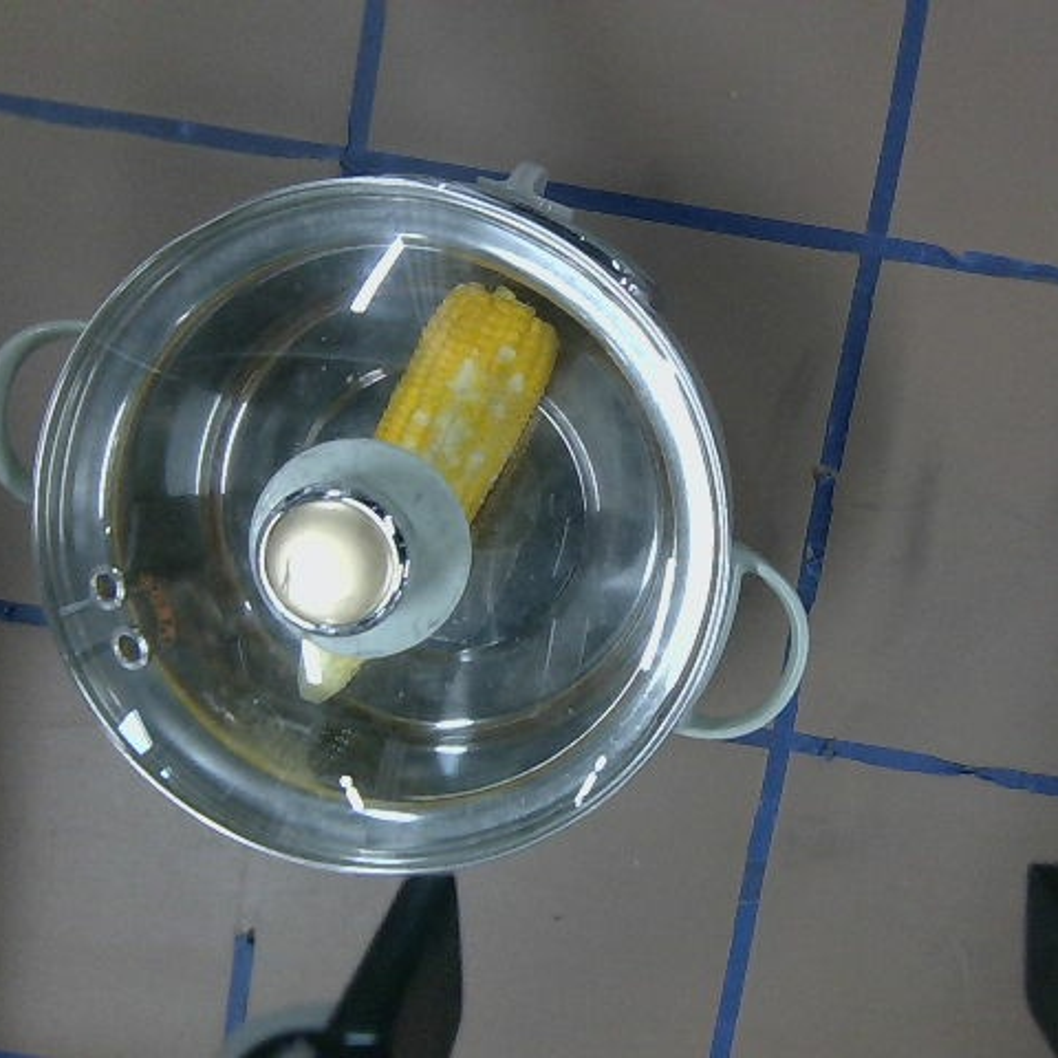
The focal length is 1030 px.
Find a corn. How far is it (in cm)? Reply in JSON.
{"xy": [477, 373], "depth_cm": 38.6}
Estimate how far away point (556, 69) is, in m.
0.461
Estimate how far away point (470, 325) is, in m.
0.386
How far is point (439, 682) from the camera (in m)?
0.446
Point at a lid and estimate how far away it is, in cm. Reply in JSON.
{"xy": [419, 677], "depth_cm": 44.5}
